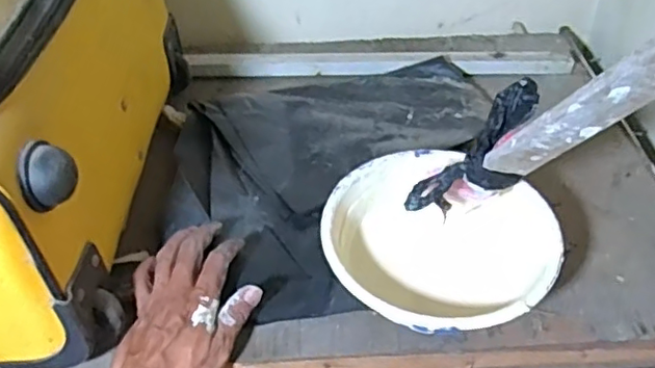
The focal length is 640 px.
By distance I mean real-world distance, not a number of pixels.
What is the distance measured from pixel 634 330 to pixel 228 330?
1.103 feet

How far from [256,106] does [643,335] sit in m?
0.457

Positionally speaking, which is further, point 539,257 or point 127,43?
point 127,43

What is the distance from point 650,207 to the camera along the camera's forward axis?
24.99 inches

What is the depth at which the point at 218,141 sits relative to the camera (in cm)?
69.2

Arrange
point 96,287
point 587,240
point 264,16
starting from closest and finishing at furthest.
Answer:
1. point 96,287
2. point 587,240
3. point 264,16

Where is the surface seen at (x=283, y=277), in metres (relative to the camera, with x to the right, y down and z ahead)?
(-0.040, 0.084, 0.580)

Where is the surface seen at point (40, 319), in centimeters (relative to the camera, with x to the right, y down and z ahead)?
(-21.0, 9.9, 47.0)

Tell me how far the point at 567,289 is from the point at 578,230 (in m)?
0.075

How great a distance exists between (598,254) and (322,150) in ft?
0.968

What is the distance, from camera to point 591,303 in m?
0.560

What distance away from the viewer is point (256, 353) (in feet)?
1.745

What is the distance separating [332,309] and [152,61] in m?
0.311

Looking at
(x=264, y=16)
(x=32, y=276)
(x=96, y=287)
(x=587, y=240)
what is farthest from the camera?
(x=264, y=16)

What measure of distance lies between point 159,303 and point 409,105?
36.9cm

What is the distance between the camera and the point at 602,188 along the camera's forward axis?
0.657 m

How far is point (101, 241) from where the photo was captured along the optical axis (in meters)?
0.520

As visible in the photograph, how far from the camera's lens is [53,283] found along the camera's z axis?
17.72 inches

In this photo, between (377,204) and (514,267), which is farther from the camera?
(377,204)

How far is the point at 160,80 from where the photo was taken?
692 millimetres

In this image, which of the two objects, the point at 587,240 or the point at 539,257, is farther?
the point at 587,240

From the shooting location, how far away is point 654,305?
0.553 metres

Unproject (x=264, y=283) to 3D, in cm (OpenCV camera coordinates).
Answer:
(-5.5, 8.7, 56.6)
